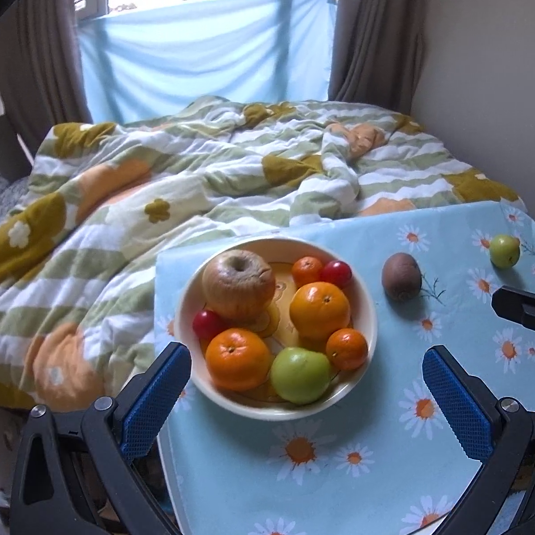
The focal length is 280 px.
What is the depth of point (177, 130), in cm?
72.4
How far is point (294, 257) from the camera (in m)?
0.318
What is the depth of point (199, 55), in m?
0.953
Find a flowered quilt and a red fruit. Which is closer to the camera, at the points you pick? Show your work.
Flowered quilt: pixel (76, 323), depth ≈ 43.2 cm
Red fruit: pixel (336, 272), depth ≈ 27.7 cm
Comparison: 27.7 < 43.2
Closer to the camera: red fruit
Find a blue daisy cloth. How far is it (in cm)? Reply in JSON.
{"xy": [321, 489], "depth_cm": 18.5}
